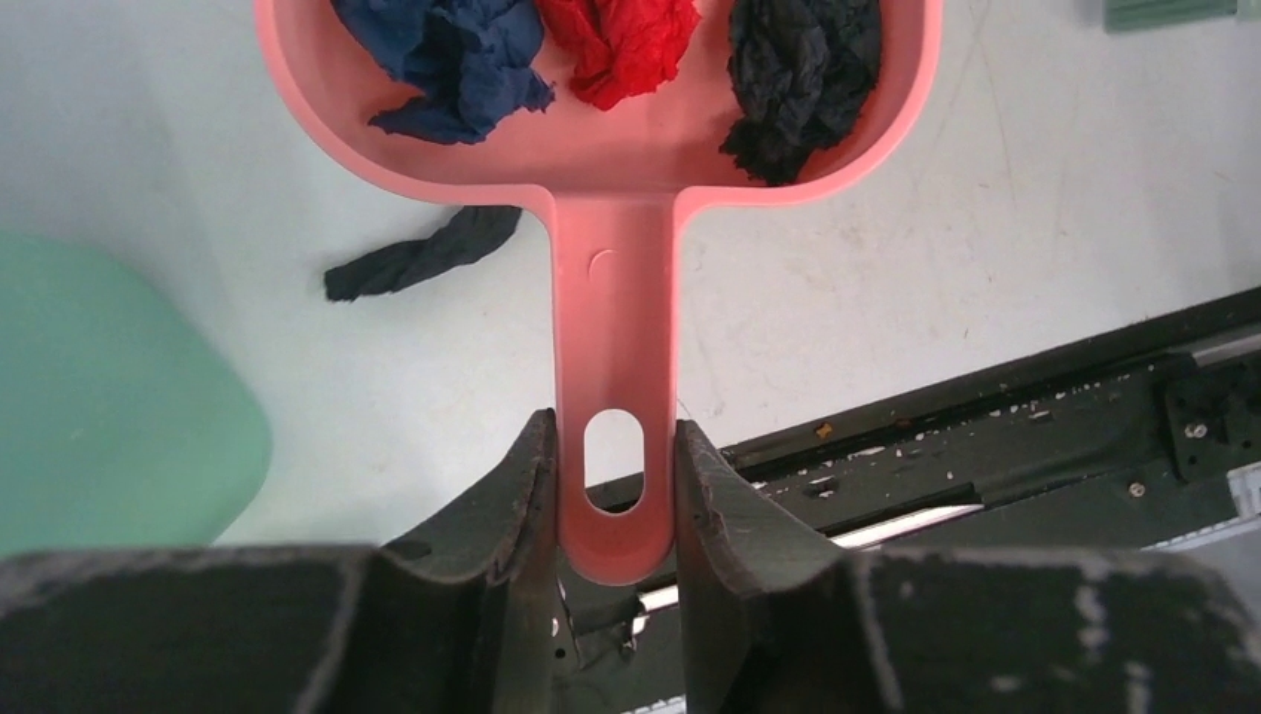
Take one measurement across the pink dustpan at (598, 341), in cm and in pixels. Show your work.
Physical size ~ 10.8 cm
Edge pixels: (598, 110), (598, 580)
Size in the image = 580 - 110 = 470 px
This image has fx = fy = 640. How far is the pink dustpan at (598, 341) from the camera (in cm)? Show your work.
Depth = focal length * physical size / size in the image = 640 * 10.8 / 470 = 14.7 cm
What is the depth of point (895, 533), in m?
0.408
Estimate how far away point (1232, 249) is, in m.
0.426
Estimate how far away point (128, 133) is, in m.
0.354
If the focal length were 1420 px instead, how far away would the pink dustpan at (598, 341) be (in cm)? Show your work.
Depth = focal length * physical size / size in the image = 1420 * 10.8 / 470 = 32.6 cm
